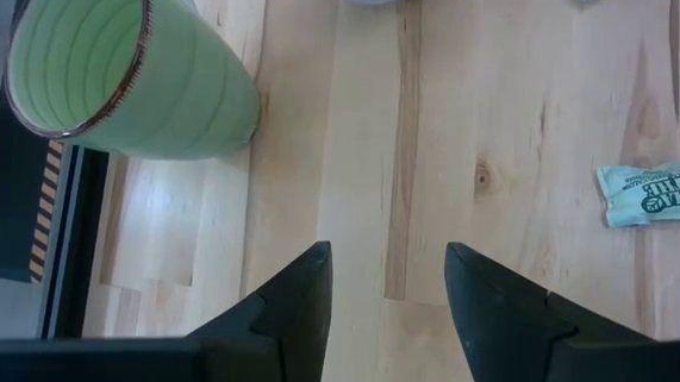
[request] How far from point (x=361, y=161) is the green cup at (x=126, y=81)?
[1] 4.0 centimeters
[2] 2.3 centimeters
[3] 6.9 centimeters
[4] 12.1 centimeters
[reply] 4
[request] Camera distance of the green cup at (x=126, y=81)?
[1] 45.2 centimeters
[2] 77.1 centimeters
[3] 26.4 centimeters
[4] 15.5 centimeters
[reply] 4
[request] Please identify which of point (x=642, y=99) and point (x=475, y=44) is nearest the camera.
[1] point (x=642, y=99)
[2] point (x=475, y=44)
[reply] 1
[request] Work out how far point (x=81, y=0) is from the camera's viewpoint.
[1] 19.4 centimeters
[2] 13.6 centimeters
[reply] 1
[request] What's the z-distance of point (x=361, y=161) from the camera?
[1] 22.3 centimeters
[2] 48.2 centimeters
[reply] 1
